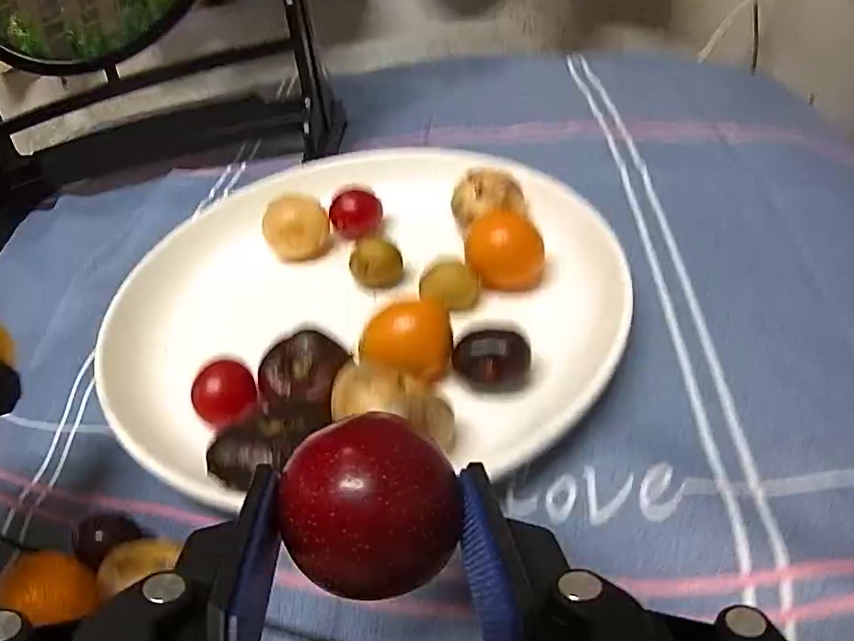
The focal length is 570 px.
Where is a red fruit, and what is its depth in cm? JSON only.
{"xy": [370, 505], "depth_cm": 10.1}
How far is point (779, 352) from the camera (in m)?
0.207
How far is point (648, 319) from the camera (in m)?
0.242
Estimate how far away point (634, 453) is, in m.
0.198
